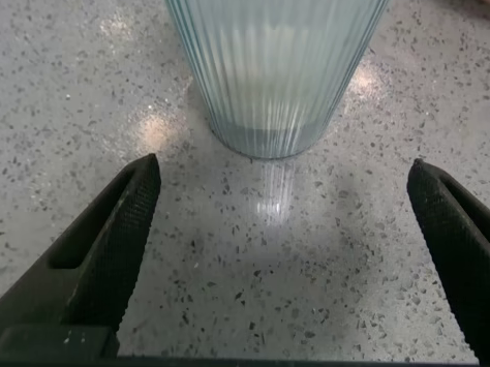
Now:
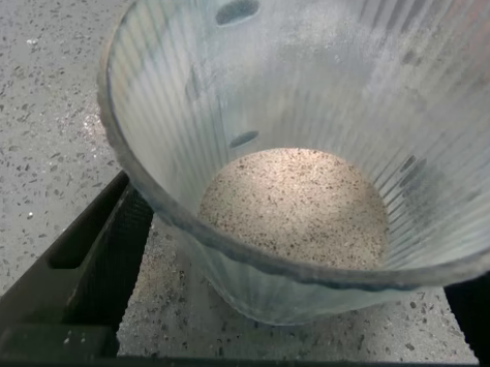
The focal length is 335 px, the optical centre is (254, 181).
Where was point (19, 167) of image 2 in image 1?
[53, 63]
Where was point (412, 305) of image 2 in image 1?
[373, 145]
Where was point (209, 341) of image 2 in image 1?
[216, 174]
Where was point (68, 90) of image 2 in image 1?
[84, 1]
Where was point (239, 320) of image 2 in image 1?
[238, 160]
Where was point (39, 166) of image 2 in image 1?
[69, 62]
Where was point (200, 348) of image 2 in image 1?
[209, 179]
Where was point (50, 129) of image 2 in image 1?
[73, 33]
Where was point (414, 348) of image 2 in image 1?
[372, 173]
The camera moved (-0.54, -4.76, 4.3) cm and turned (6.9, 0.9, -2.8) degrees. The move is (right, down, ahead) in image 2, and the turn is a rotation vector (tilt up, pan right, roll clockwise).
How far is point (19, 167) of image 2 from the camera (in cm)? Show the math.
Match in image 1: (53, 63)
Lens distortion: small
With the camera's turn undone = (53, 63) rotated by (-6.9, -0.9, 2.8) degrees = (58, 96)
Parallax in y = 96 - 167 = -71 px
Pixels from centre = 96 - 181 = -85 px
Depth = (focal length * move down - pixels from centre * move ahead) / parallax = (335 * (-4.76) - (-85) * 4.3) / (-71) = (-1594.6 - (-365.5)) / (-71) = -1229.1 / (-71) = 17.3 cm
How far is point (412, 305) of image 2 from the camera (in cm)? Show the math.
Match in image 1: (373, 145)
Lens distortion: small
With the camera's turn undone = (373, 145) rotated by (-6.9, -0.9, 2.8) degrees = (367, 191)
Parallax in y = 191 - 305 = -114 px
Pixels from centre = 191 - 181 = 10 px
Depth = (focal length * move down - pixels from centre * move ahead) / parallax = (335 * (-4.76) - 10 * 4.3) / (-114) = (-1594.6 - 43) / (-114) = -1637.6 / (-114) = 14.4 cm
